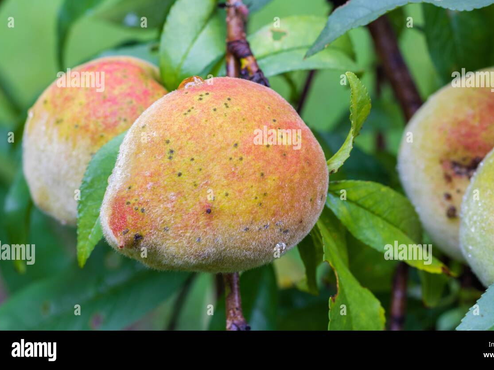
gripper opening for the ripe peach at (214, 179):
0.062 metres.
farther object (the ripe peach at (214, 179) | the green leaf at (94, 197)):
The green leaf.
the tree branch at (394, 67) to the ripe peach at (214, 179) dist:
0.191 metres.
